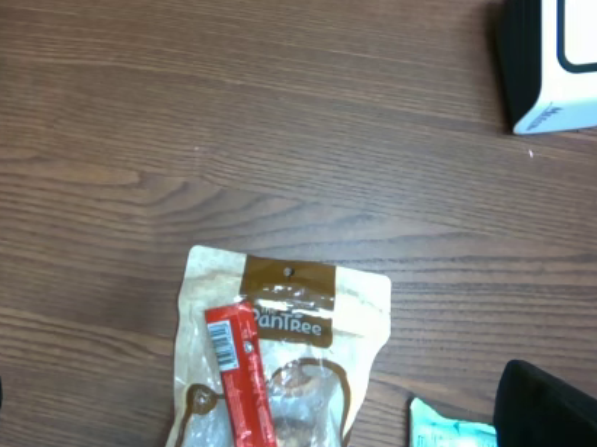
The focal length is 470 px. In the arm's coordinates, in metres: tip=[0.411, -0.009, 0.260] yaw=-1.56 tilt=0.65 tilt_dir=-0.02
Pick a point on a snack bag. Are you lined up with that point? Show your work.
Snack bag: at (321, 304)
Going straight down, the gripper lands at: (229, 336)
Gap right in the image ≈ 0.066 m
Gap up in the image ≈ 0.023 m
Image right, in the arm's axes = (cos(yaw), sin(yaw)) = (cos(-1.56), sin(-1.56)) = (0.011, -1.000)
Image up, in the arm's axes = (-sin(yaw), cos(yaw)) = (1.000, 0.011)
Move = gap right × image right + gap up × image up = 0.066 × (0.011, -1.000) + 0.023 × (1.000, 0.011) = (0.024, -0.066) m
New position = tip + move = (0.411, -0.009) + (0.024, -0.066) = (0.435, -0.075) m
Length of the move = √(0.024² + (-0.066)²) = 0.070 m
Lined up (within 0.02 m)? 0.070 ≥ 0.02, so no
